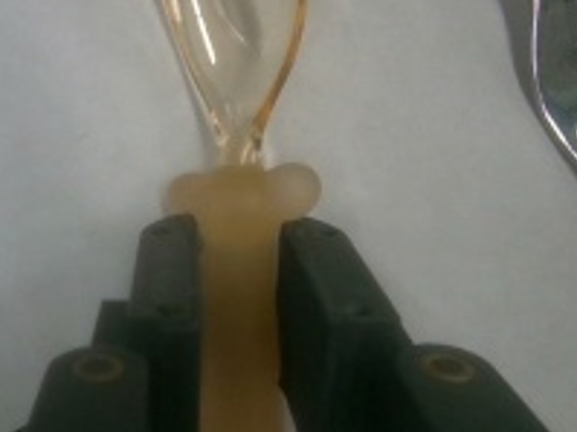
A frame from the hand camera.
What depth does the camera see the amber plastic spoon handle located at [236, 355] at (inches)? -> 4 in
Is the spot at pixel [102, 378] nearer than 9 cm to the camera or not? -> yes
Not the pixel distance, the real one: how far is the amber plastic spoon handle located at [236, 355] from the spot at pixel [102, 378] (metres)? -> 0.03 m
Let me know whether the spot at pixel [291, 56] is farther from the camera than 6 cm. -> yes
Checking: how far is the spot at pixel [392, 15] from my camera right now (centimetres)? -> 12 cm
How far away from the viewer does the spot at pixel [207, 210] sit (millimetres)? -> 91 mm
